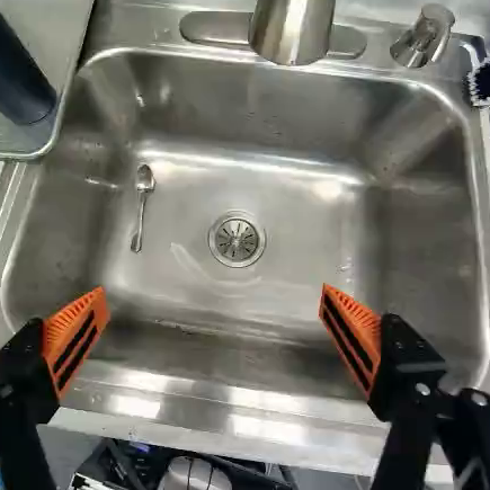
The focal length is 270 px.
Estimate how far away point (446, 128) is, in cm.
36.6
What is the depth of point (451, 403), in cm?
10.2
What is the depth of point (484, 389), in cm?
27.2
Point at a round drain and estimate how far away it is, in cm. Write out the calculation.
Location: (237, 242)
Opposite edges: (216, 221), (255, 260)
Apparent size = √((255 - 216)² + (260 - 221)²) = 55 px
Actual size ≈ 10.9 cm
Distance = focal length × actual size / apparent size = 270 × 10.9 / 55 = 53.5 cm
